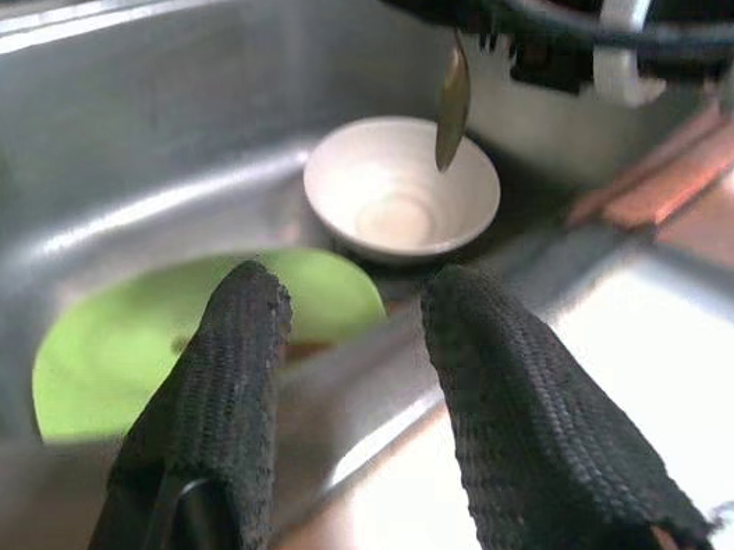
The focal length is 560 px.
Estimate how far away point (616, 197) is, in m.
0.212
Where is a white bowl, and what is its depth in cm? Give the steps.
Location: (401, 191)
Edges: (304, 187), (500, 187)
Apparent size = 500 - 304 = 196 px
Actual size ≈ 15.7 cm
Distance from the camera = focal length * actual size / apparent size = 560 * 15.7 / 196 = 44.9 cm
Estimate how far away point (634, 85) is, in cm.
15.6
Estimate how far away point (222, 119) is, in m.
0.502
